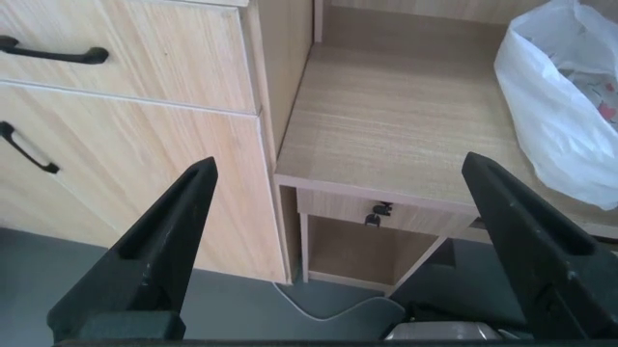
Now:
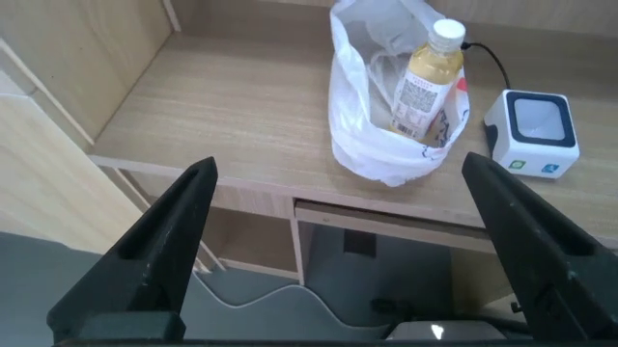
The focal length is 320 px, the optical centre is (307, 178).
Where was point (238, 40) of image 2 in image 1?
[383, 53]
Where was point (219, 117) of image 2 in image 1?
[398, 134]
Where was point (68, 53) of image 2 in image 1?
[280, 69]
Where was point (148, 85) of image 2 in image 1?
[310, 99]
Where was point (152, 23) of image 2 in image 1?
[308, 34]
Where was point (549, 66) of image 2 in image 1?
out of view
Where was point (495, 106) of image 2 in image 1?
out of view
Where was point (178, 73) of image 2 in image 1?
[336, 87]
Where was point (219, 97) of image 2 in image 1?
[390, 113]
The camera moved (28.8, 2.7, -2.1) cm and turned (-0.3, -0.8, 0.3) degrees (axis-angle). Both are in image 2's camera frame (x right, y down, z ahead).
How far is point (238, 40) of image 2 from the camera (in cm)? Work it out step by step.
Same point in image 1: (383, 53)
Lens distortion: small
Corrected for the turn = (383, 53) rotated by (0.3, 0.8, -0.3) degrees = (387, 50)
Disparity in x = 387 - 238 = 149 px
Pixels from centre = 387 - 307 = 80 px
Depth = (focal length × move right - pixels from centre × move ahead) / disparity = (320 × 28.8 - 80 × (-2.1)) / 149 = (9216 - (-168)) / 149 = 9384 / 149 = 63.0 cm
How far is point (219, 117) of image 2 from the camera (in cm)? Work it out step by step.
Same point in image 1: (398, 134)
Lens distortion: small
Corrected for the turn = (398, 134) rotated by (0.3, 0.8, -0.3) degrees = (403, 132)
Disparity in x = 403 - 219 = 184 px
Pixels from centre = 403 - 307 = 96 px
Depth = (focal length × move right - pixels from centre × move ahead) / disparity = (320 × 28.8 - 96 × (-2.1)) / 184 = (9216 - (-201.6)) / 184 = 9417.6 / 184 = 51.2 cm
